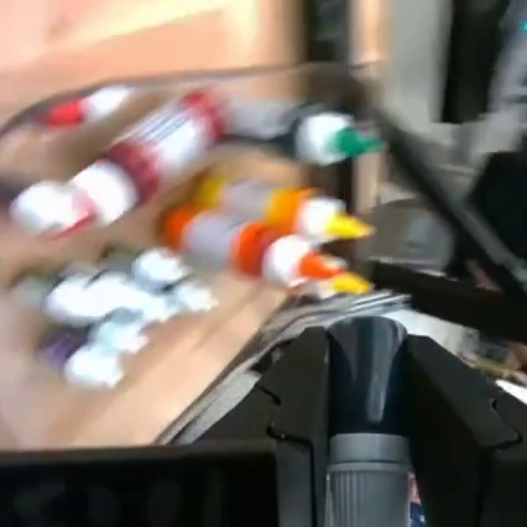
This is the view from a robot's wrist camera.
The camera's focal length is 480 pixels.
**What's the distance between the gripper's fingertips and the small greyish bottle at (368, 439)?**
2.9 cm

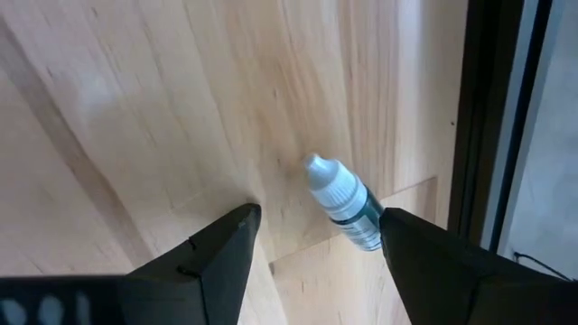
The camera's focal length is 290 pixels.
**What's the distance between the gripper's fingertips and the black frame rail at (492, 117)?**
7.5 cm

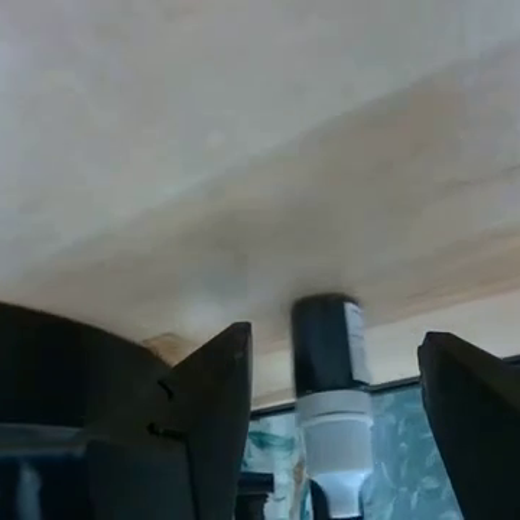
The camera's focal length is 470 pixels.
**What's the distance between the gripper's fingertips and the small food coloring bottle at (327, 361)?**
1.1 cm

